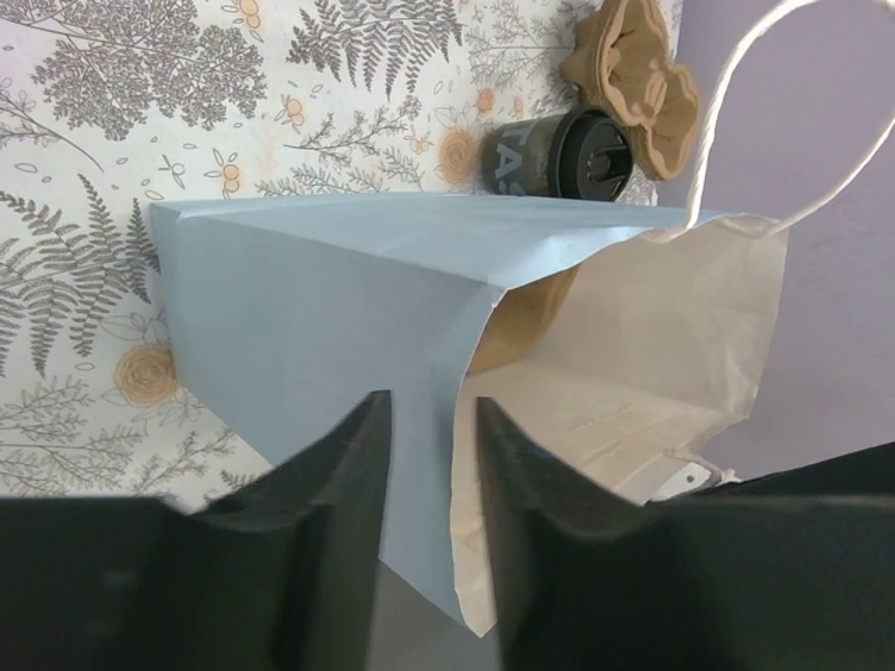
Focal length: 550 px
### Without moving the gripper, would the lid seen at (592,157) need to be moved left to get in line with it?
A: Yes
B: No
A

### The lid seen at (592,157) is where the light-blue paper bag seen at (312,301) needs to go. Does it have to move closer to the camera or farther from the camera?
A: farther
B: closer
A

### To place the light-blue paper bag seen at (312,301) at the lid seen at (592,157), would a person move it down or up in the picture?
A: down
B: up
B

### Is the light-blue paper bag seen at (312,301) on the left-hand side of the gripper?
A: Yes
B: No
A

